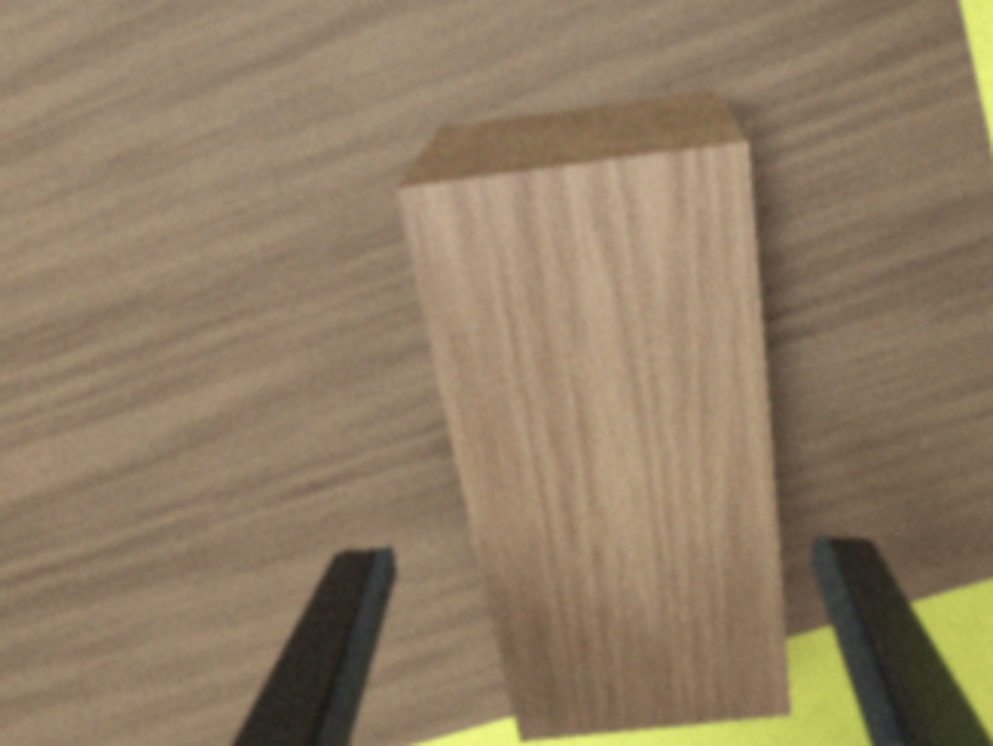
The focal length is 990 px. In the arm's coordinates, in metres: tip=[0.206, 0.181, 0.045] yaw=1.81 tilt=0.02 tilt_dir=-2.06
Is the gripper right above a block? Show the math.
Block: pixel (609, 408)
Where the gripper would land: (603, 500)
Gap right in the picture ~ 0.002 m
Gap up in the picture ~ 0.016 m
Picture right, in the arm's axes = (cos(yaw), sin(yaw)) = (cos(1.81), sin(1.81)) = (-0.237, 0.972)
Picture up, in the arm's axes = (-sin(yaw), cos(yaw)) = (-0.972, -0.237)
Move = gap right * picture right + gap up * picture up = 0.002 * (-0.237, 0.972) + 0.016 * (-0.972, -0.237) = (-0.016, -0.002) m
New position = tip + move = (0.206, 0.181) + (-0.016, -0.002) = (0.190, 0.179) m
Distance to move = sqrt((-0.016)**2 + (-0.002)**2) = 0.016 m
Lined up (within 0.02 m)? 0.016 < 0.02, so yes
